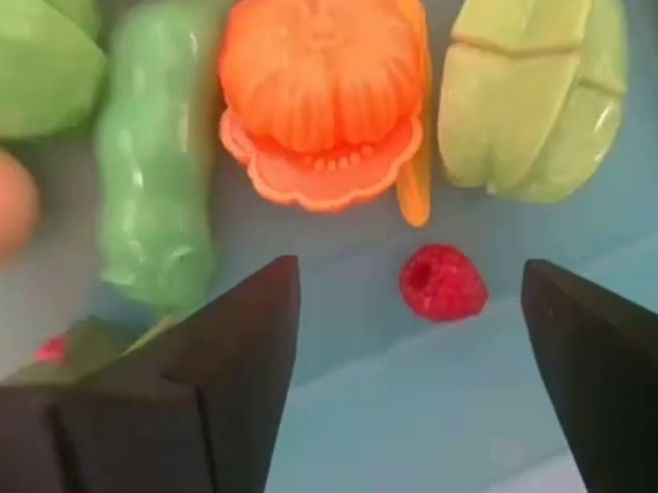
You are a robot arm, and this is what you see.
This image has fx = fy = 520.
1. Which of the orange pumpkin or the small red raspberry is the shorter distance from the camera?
the orange pumpkin
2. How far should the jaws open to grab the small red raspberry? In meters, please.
0.026 m
